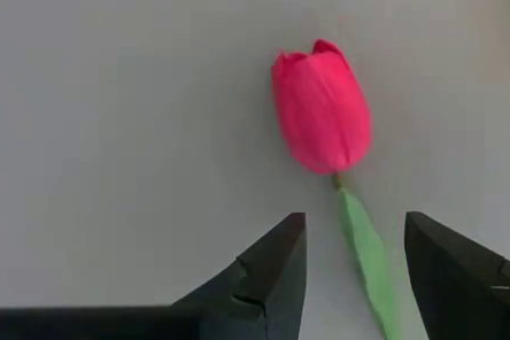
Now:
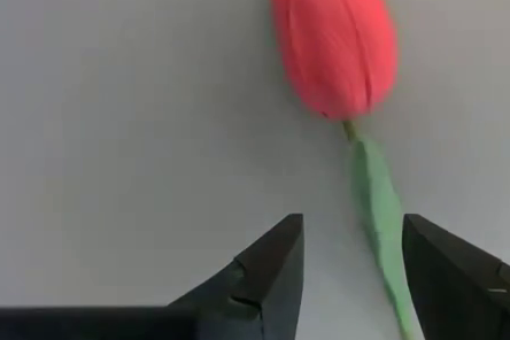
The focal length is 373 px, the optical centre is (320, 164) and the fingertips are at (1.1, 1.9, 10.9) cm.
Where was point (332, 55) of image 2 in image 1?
[320, 127]
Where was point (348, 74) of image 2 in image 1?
[332, 141]
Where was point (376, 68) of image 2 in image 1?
[353, 137]
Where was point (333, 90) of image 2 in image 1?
[318, 151]
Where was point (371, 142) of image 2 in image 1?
[353, 192]
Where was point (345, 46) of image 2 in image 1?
[331, 120]
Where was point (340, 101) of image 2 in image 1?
[324, 159]
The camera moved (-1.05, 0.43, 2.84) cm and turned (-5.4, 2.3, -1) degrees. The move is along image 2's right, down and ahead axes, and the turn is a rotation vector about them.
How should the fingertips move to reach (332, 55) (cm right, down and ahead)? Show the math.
Match in image 1: (320, 127)
Lens distortion: small
Without the rotation = (320, 127) rotated by (5.4, -2.3, 1) degrees = (306, 91)
Disparity in y = 91 − 55 = 36 px
Pixels from centre = 91 − 164 = -73 px
Depth = (focal length × move down − pixels from centre × move ahead) / disparity = (373 × 0.43 − (-73) × 2.84) / 36 = (160.39 − (-207.32)) / 36 = 367.71 / 36 = 10.2 cm
Right of the camera = (x − centre x) × depth / focal length = (332 − 320) × 10.2 / 373 = 0.3 cm
Down from the camera = (y − centre y) × depth / focal length = (55 − 164) × 10.2 / 373 = -3.0 cm
Offset = (right, down, depth) − fingertips = (0.3, -3.0, 10.2) − (1.1, 1.9, 10.9) = (-0.8, -4.9, -0.7) cm
If I closed now, would that point be between the fingertips? no
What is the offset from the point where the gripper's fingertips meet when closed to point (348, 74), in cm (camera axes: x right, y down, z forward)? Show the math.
Match in image 1: (332, 141)
Lens distortion: small
Without the rotation = (332, 141) rotated by (5.4, -2.3, 1) degrees = (318, 106)
Disparity in y = 106 − 74 = 32 px
Pixels from centre = 106 − 164 = -58 px
Depth = (focal length × move down − pixels from centre × move ahead) / disparity = (373 × 0.43 − (-58) × 2.84) / 32 = (160.39 − (-164.72)) / 32 = 325.11 / 32 = 10.2 cm
Right of the camera = (x − centre x) × depth / focal length = (348 − 320) × 10.2 / 373 = 0.8 cm
Down from the camera = (y − centre y) × depth / focal length = (74 − 164) × 10.2 / 373 = -2.5 cm
Offset = (right, down, depth) − fingertips = (0.8, -2.5, 10.2) − (1.1, 1.9, 10.9) = (-0.3, -4.4, -0.7) cm
If I closed now, would that point be between the fingertips? no
